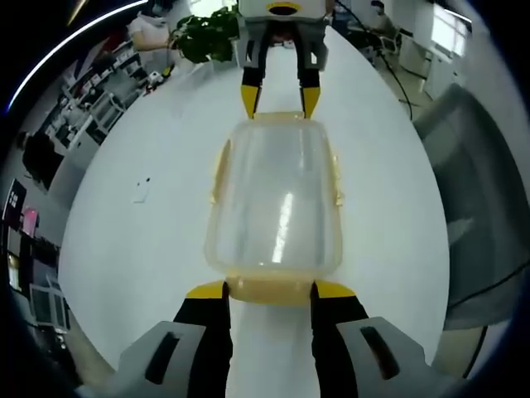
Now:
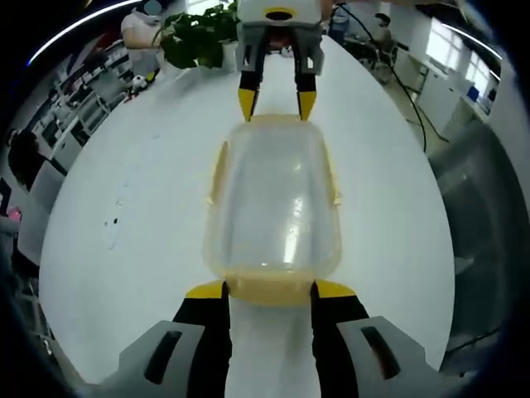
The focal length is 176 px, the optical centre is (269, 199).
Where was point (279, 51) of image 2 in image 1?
[281, 44]
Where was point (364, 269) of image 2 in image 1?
[348, 197]
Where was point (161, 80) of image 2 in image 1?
[176, 74]
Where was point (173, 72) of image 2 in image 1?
[187, 67]
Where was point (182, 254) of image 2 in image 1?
[205, 192]
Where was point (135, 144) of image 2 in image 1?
[161, 125]
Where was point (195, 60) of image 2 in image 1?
[208, 55]
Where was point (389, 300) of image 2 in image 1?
[375, 227]
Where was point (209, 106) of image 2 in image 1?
[224, 92]
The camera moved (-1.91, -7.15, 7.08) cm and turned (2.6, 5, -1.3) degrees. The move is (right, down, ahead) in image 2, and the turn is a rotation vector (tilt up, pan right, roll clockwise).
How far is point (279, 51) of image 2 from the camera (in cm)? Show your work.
Match in image 1: (281, 44)
Lens distortion: too large to triangulate
Estimated depth: about 55.8 cm
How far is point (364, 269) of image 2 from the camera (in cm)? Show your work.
Match in image 1: (348, 197)
Lens distortion: too large to triangulate
Estimated depth: about 17.4 cm
